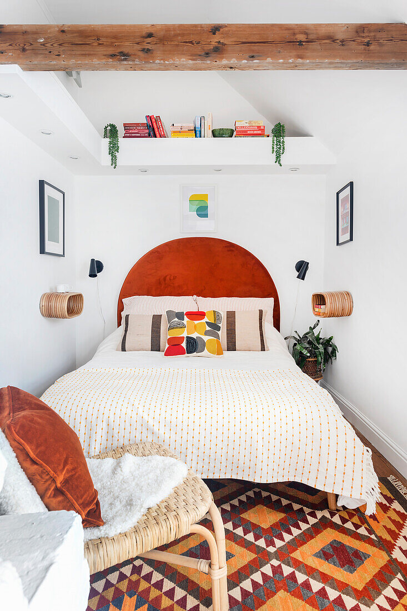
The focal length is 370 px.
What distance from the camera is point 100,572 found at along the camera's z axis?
4.97 ft

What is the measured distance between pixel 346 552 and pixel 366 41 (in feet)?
7.67

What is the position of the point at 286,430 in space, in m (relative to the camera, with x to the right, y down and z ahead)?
(0.40, 0.60, 1.80)

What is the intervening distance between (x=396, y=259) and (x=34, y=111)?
7.84 feet

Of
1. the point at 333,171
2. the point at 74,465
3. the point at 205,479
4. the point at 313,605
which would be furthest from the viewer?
the point at 333,171

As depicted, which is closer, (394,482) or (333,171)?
(394,482)

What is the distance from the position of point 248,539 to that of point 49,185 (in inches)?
113

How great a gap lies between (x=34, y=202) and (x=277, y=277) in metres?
2.30

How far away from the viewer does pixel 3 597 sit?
0.41 metres

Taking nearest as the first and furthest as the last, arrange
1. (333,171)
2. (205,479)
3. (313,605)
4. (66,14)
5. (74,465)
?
(74,465)
(313,605)
(205,479)
(66,14)
(333,171)

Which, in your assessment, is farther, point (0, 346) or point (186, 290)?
point (186, 290)

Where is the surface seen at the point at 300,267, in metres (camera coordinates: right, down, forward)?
(0.95, -0.37, 3.67)

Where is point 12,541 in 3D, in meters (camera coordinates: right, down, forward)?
(-0.28, 0.34, 0.54)

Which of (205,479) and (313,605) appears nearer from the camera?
(313,605)

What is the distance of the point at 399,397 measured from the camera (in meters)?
2.26

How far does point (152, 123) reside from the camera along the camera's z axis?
133 inches

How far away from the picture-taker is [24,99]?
212 cm

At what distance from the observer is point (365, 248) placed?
275 centimetres

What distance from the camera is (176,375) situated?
228 centimetres

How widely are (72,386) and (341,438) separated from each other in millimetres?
1429

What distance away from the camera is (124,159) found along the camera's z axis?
3400mm

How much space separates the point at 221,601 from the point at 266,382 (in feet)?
3.52

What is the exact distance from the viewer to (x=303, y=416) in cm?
182
